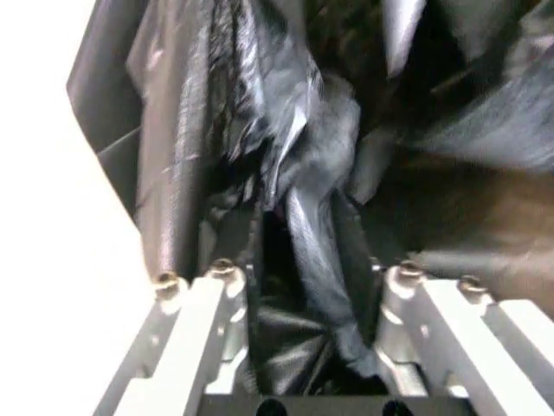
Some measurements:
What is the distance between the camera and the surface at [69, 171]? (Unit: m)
About 0.187 m.
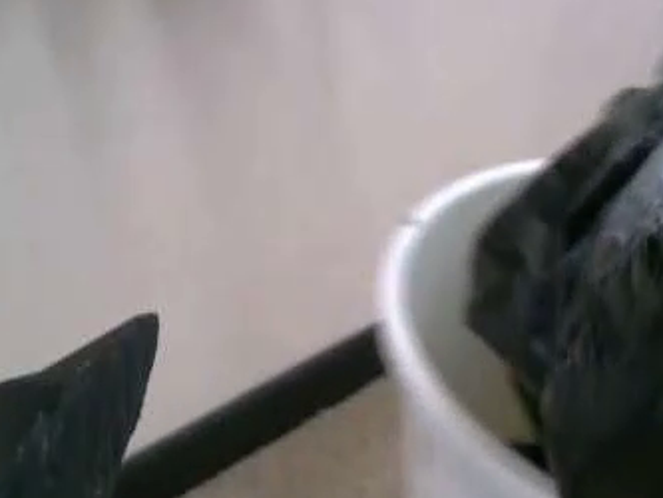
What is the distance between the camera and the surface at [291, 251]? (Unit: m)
About 0.589 m.
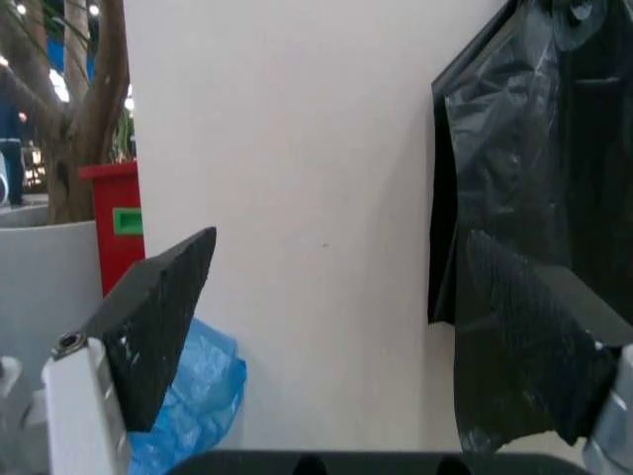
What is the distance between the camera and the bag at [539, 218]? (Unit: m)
About 0.381 m.
